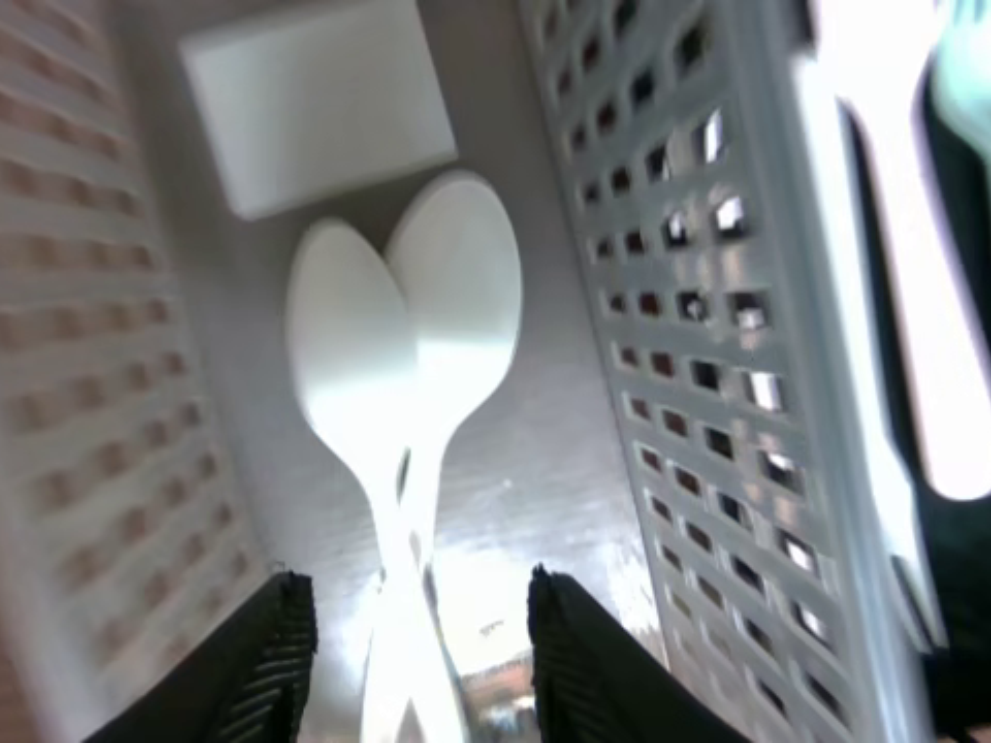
From the camera's view, the space between the white spoon seen at <352, 331> and the white plastic utensil seen at <874, 31> lies on which side of the white spoon seen at <352, 331>, left or right? -> right
To get the white plastic utensil seen at <874, 31> closer to the gripper, should someone slide it right or left in the camera image? -> left
